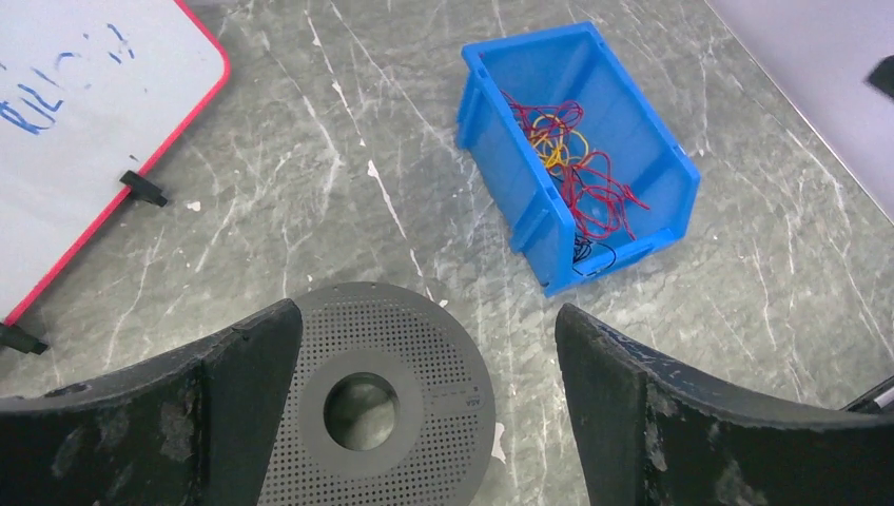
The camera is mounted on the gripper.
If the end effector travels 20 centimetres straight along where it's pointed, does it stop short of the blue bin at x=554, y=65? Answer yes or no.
Yes.
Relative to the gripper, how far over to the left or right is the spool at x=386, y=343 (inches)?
Left by 1.6 inches.
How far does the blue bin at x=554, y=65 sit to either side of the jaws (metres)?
Right by 0.119 metres.
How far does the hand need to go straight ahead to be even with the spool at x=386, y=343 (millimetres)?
89 millimetres.
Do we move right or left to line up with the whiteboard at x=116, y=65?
Left.
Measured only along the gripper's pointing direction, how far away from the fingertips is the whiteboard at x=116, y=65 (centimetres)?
28.6 centimetres.
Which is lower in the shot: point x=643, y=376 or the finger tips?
Point x=643, y=376.
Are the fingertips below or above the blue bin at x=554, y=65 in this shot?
Below.
